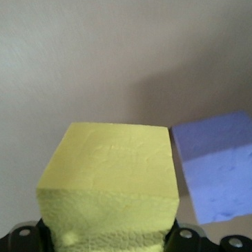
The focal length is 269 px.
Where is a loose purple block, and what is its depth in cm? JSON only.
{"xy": [227, 168], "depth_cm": 18.5}
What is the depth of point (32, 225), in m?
0.122
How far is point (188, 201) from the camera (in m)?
0.267
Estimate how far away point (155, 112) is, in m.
0.236
